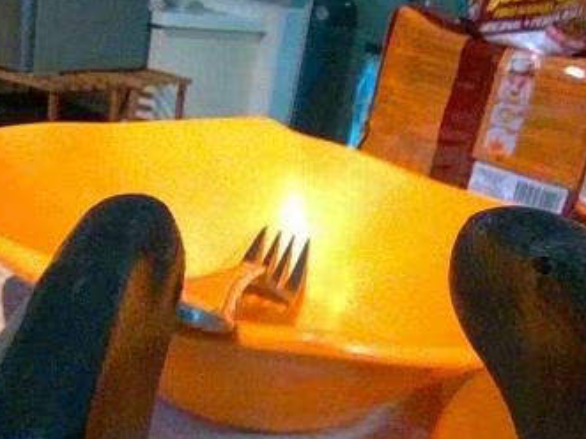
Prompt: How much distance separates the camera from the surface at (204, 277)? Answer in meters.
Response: about 0.272 metres

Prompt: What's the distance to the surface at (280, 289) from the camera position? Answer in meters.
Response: about 0.270 metres

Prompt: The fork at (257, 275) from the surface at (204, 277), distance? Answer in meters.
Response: about 0.020 metres

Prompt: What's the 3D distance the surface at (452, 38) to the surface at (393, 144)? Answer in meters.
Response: about 0.091 metres

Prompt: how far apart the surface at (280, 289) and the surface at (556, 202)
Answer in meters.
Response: about 0.295 metres

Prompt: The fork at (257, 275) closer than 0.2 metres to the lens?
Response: nope

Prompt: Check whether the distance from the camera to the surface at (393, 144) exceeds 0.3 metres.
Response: yep

